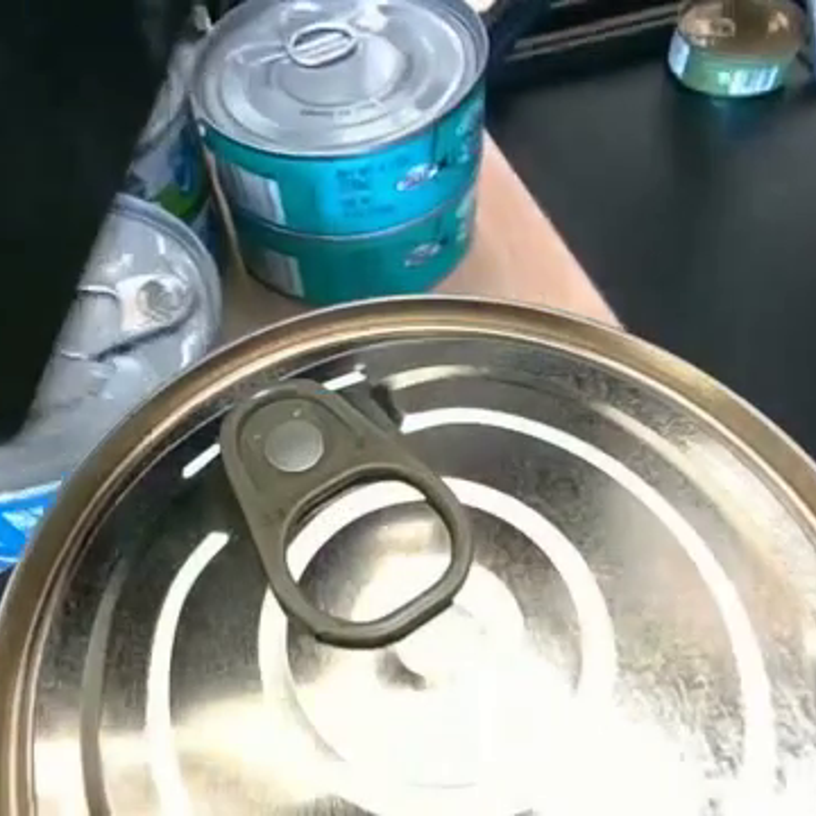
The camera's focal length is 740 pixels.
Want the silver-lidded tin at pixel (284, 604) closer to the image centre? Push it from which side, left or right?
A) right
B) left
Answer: B) left
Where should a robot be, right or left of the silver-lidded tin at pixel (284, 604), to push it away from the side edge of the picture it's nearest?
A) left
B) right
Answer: A) left
